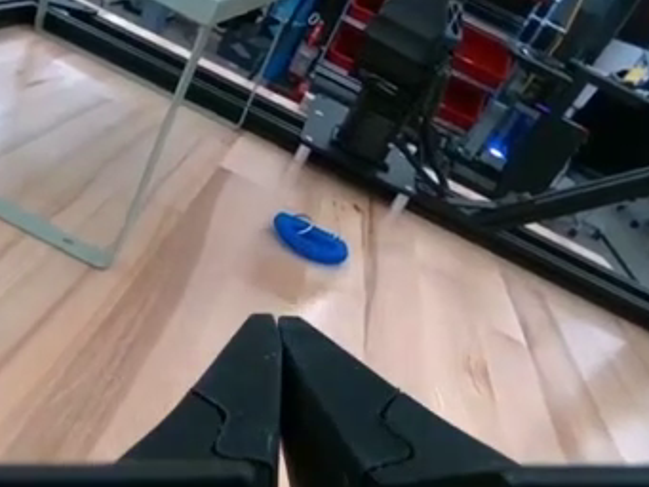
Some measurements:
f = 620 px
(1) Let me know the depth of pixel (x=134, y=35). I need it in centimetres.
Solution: 63.6 cm
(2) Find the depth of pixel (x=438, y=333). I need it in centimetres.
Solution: 44.9 cm
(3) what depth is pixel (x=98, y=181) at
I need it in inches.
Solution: 15.4 in
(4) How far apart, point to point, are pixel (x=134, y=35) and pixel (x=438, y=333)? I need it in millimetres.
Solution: 444 mm
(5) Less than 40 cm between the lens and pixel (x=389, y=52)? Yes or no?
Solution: no
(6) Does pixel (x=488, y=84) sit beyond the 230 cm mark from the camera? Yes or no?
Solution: yes
